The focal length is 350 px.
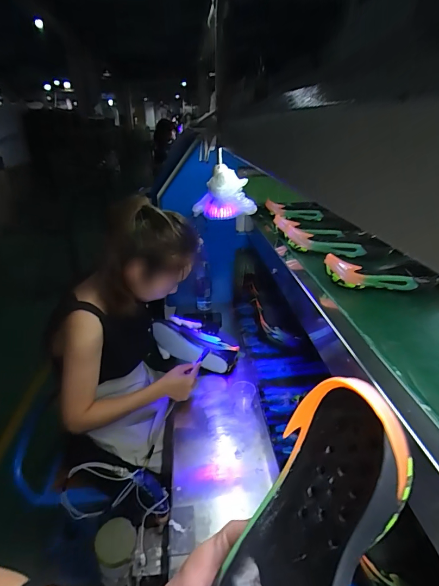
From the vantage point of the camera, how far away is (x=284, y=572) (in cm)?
23.3

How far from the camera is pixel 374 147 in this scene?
120.7 centimetres

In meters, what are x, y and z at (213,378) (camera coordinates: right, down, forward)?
(-0.020, 0.269, 1.093)

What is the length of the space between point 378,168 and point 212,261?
748mm

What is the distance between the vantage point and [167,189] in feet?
4.58

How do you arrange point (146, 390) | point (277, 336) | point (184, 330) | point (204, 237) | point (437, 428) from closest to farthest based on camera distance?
point (437, 428)
point (146, 390)
point (184, 330)
point (277, 336)
point (204, 237)

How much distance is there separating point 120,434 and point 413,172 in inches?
53.99

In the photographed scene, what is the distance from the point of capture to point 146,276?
0.87 metres

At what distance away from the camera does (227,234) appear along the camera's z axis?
1.44m

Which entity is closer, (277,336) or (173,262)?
(173,262)

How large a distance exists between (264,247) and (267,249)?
1.3 cm

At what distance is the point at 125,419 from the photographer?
102.7 centimetres

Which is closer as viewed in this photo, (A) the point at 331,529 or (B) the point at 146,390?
(A) the point at 331,529

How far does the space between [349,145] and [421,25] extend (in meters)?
0.34

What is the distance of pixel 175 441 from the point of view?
3.164ft

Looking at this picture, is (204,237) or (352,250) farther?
(204,237)

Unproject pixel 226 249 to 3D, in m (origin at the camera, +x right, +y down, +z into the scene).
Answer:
(0.032, -0.190, 1.510)

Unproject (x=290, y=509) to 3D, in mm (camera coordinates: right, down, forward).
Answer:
(52, 158, 254)

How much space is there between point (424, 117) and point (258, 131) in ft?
1.91

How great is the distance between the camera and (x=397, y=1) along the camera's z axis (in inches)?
33.86

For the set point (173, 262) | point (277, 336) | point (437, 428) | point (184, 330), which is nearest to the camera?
point (437, 428)

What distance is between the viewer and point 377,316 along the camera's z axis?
0.65 meters

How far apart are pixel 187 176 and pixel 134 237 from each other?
57.2 centimetres
